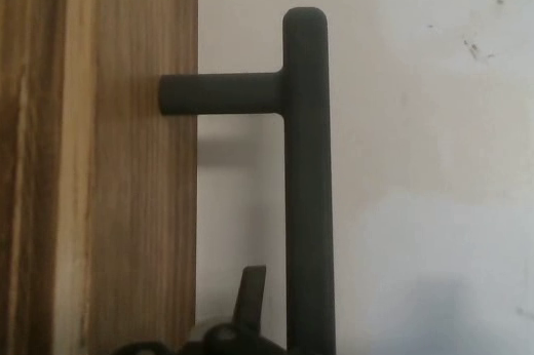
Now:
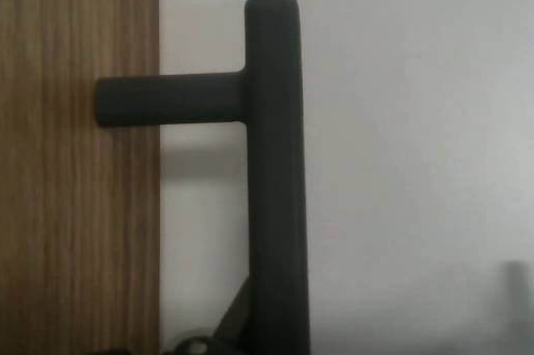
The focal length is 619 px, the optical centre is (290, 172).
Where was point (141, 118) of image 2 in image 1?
moved
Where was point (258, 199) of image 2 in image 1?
moved
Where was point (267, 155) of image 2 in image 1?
moved
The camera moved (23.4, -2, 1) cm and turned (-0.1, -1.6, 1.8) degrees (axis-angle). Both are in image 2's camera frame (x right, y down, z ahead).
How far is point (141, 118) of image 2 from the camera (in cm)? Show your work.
Same point in image 1: it moved, so can't triangulate
Depth by eye: about 15.8 cm
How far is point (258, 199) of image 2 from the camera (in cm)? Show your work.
Same point in image 1: it moved, so can't triangulate
Depth by eye: about 13.8 cm
